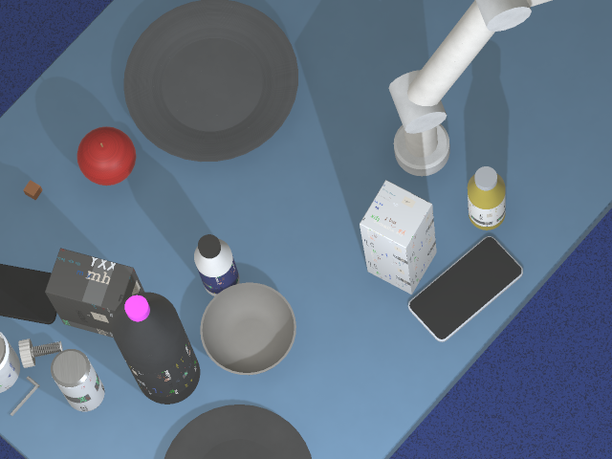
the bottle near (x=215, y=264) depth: 11.0 feet.
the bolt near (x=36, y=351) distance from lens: 11.2 feet.
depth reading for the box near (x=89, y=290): 10.9 feet.
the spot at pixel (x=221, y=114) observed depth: 11.6 feet.
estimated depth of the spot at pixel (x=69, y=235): 11.5 feet.
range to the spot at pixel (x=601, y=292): 13.4 feet.
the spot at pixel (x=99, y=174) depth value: 11.4 feet.
